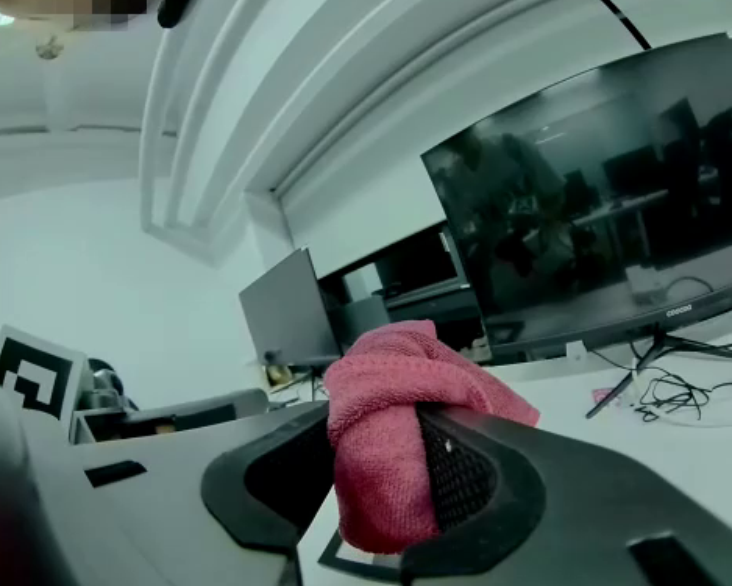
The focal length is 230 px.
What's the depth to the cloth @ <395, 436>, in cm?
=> 7.8 cm
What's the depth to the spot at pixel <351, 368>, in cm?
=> 9.5 cm
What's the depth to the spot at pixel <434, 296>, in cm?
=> 91.8 cm
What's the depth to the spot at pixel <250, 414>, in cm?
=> 14.9 cm
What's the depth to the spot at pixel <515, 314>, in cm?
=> 32.9 cm
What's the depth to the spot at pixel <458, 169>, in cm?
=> 32.0 cm
